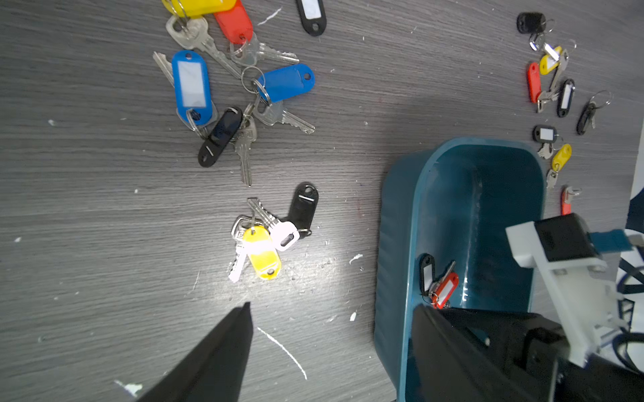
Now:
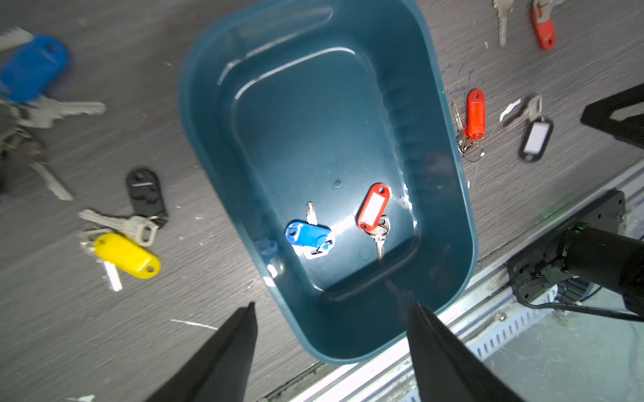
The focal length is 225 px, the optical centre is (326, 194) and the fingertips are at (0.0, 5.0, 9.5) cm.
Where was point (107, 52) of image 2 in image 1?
[334, 96]
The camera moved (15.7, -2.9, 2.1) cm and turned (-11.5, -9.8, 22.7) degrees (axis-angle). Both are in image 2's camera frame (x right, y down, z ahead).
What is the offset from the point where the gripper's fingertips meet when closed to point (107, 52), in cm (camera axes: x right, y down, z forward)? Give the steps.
In image 1: (334, 96)
Lens distortion: small
With the camera's turn undone = (334, 96) rotated by (11.5, 9.8, -22.7) degrees = (322, 34)
Shift in x = 322 − 107 = 215 px
Pixels from centre = 322 − 326 = -4 px
Depth = (focal length × move right − pixels from centre × move ahead) ÷ shift = (225 × 15.7 − (-4) × 2.1) ÷ 215 = (3532.5 − (-8.4)) ÷ 215 = 3540.9 ÷ 215 = 16.5 cm
Right of the camera ≈ -16.2 cm
Down from the camera ≈ -9.8 cm
From the fingertips = (right, down, depth) − fingertips = (-16.2, -9.8, 16.5) − (0.0, 5.0, 9.5) = (-16.2, -14.8, 7.0) cm
Between the fingers? no
